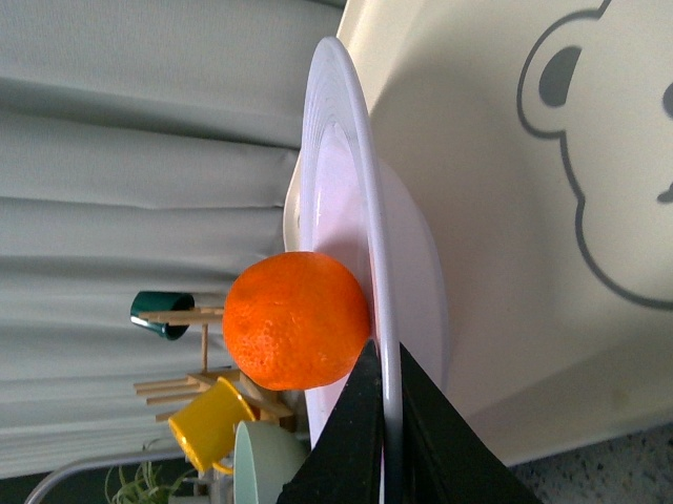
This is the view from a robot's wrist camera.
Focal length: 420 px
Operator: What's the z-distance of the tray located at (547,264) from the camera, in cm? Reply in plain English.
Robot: About 11.7 centimeters from the camera.
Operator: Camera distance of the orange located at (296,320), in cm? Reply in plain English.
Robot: The orange located at (296,320) sits about 14.5 centimeters away.
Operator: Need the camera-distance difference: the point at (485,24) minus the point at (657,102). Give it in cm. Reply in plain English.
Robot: The point at (485,24) is farther by 5.5 centimeters.
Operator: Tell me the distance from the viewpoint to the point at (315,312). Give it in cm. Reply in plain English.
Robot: 14.6 centimeters, roughly.
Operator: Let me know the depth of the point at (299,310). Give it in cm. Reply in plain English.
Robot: Estimated at 14.5 centimeters.
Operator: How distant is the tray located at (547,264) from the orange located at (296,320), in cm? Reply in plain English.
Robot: 8.1 centimeters or so.
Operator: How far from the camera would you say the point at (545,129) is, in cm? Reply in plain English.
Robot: 11.9 centimeters from the camera.
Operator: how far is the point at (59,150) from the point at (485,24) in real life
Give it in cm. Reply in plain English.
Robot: Looks like 35.0 centimeters.
